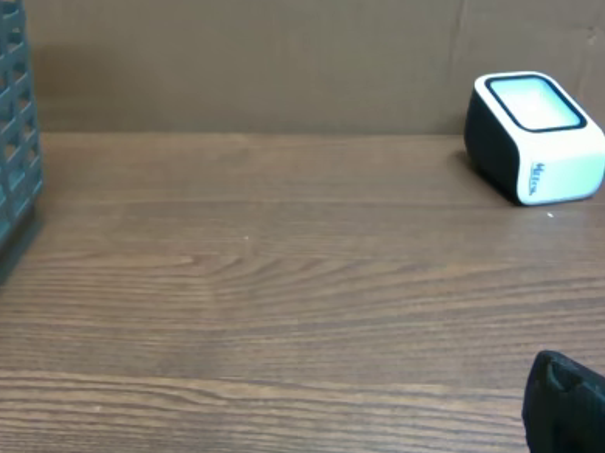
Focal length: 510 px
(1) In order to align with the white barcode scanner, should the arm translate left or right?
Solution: right
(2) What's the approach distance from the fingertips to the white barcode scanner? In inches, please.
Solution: 13.7
